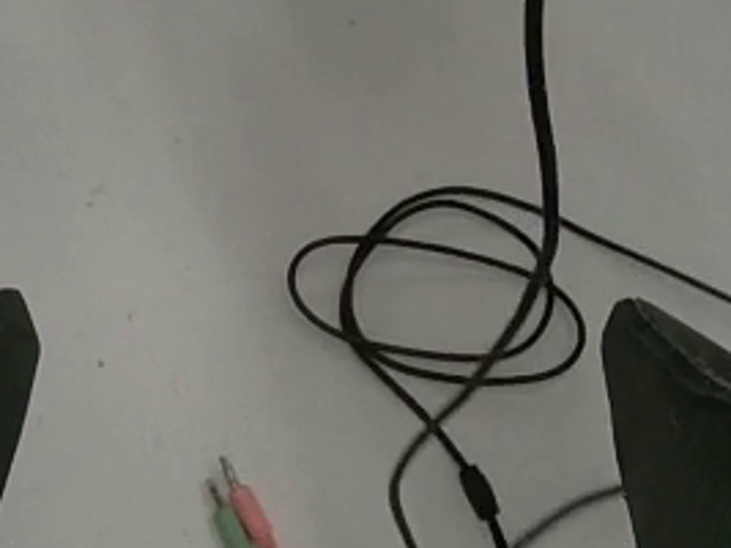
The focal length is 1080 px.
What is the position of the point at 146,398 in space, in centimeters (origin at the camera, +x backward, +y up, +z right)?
(-44.0, -5.0, -8.9)

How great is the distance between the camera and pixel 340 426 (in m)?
0.441

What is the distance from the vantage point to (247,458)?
431 millimetres

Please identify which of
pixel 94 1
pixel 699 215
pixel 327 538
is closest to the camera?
pixel 327 538

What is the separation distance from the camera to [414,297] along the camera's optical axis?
0.475 m

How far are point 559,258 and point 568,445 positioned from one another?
9.0 cm

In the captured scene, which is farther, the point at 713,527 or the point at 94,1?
the point at 94,1

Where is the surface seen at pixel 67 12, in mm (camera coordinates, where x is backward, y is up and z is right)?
(-541, 134, -153)

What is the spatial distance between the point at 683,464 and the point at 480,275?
0.363m

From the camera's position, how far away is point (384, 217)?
492 mm

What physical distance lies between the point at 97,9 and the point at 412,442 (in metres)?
0.277

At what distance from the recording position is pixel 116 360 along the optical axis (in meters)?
0.447

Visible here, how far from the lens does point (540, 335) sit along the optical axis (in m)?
0.470

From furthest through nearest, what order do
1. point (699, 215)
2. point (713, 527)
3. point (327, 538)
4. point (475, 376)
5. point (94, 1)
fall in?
1. point (94, 1)
2. point (699, 215)
3. point (475, 376)
4. point (327, 538)
5. point (713, 527)

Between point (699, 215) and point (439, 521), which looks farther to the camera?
point (699, 215)

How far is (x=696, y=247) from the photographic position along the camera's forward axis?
0.500 meters

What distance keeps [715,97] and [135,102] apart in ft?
0.967

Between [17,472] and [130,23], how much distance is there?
0.239m

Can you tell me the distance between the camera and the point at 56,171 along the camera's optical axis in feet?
1.612

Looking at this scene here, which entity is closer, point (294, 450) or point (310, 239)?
point (294, 450)

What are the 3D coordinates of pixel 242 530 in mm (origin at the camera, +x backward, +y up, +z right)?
(-414, -97, -47)

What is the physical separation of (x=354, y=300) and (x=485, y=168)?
0.097m

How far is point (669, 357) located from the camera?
12.5 centimetres
